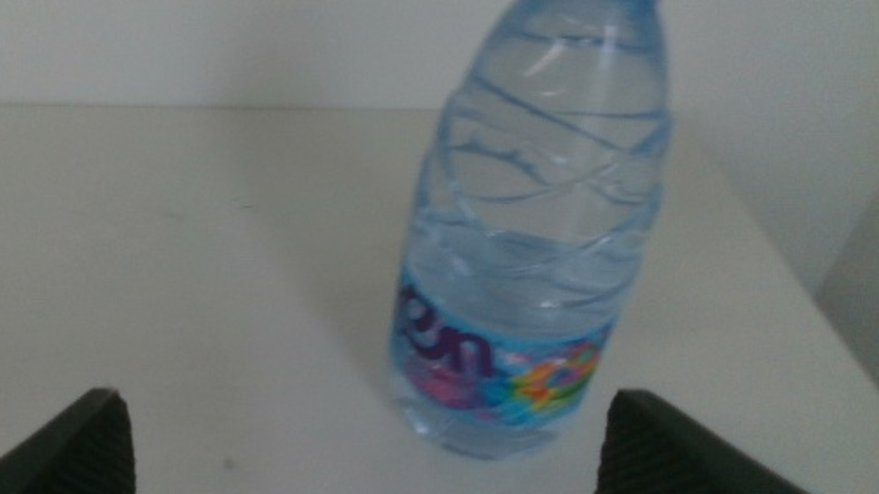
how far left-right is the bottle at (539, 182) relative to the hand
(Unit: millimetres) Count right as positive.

44

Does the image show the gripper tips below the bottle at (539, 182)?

yes

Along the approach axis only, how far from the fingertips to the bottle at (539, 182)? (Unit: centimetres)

7.9

